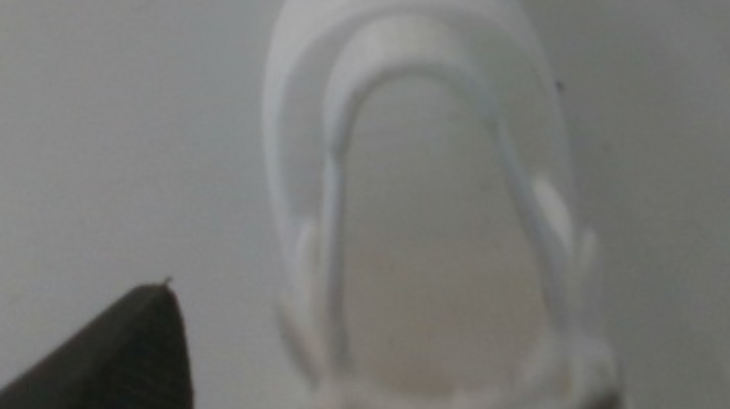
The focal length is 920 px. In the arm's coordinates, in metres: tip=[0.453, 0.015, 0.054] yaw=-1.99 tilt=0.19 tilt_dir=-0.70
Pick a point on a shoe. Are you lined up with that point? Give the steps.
Shoe: pixel (432, 207)
Spot straight below the gripper: (460, 232)
Gap right in the picture ≈ -0.004 m
Gap up in the picture ≈ 0.005 m
Picture right, in the arm's axes = (cos(yaw), sin(yaw)) = (cos(-1.99), sin(-1.99)) = (-0.407, -0.913)
Picture up, in the arm's axes = (-sin(yaw), cos(yaw)) = (0.913, -0.407)
Move = gap right × picture right + gap up × picture up = -0.004 × (-0.407, -0.913) + 0.005 × (0.913, -0.407) = (0.006, 0.002) m
Goal = tip + move = (0.453, 0.015) + (0.006, 0.002) = (0.459, 0.017) m
Distance to move = √(0.006² + 0.002²) = 0.006 m
Lined up (within 0.02 m)? 0.006 < 0.02, so yes
